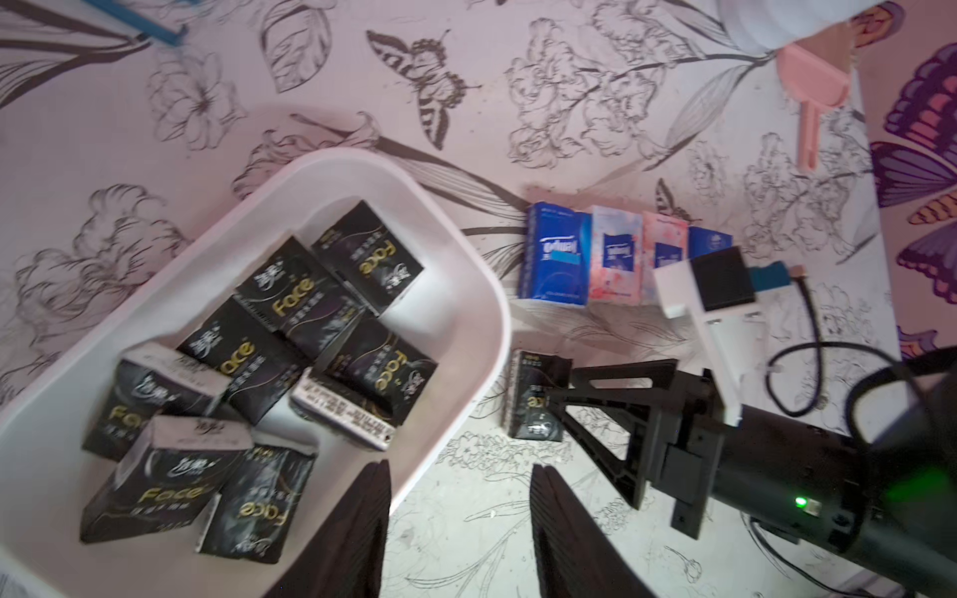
From the blue packet near 559,227 to the white storage box near 450,316 it is 10.7 cm.
From the viewpoint of this photo, the white storage box is 26.2 cm away.
Side to side, the width of the blue packet near 559,227 is about 5.2 cm.
